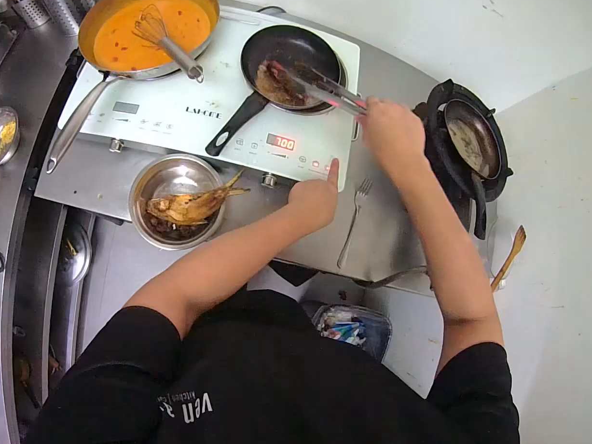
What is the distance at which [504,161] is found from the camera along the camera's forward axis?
602mm

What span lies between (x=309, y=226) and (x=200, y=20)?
1.560ft

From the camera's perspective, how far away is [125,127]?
1.535 ft

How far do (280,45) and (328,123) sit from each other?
7.78 inches

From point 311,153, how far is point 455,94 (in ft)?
1.310

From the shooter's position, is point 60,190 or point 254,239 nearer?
point 254,239

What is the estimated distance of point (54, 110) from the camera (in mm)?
511

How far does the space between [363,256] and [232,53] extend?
1.800 feet

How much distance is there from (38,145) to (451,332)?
89.7cm

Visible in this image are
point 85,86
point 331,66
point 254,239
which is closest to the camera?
point 254,239

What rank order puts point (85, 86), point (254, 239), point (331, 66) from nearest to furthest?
point (254, 239), point (85, 86), point (331, 66)

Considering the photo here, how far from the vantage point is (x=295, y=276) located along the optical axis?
0.894 meters

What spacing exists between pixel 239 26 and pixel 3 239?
29.48 inches

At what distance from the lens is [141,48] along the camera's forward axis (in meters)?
0.457

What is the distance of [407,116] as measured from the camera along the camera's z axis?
1.085 feet

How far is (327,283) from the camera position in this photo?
145.7 cm

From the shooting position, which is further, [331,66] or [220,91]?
[331,66]

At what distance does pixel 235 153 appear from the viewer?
514 millimetres

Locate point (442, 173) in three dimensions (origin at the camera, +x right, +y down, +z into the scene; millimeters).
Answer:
(332, -110, 604)

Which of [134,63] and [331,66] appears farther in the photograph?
[331,66]

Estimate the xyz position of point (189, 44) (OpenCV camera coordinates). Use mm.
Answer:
(-190, -353, 478)

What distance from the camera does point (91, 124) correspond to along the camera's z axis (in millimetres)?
443

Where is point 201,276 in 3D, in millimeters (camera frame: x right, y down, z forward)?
(-102, 59, 308)
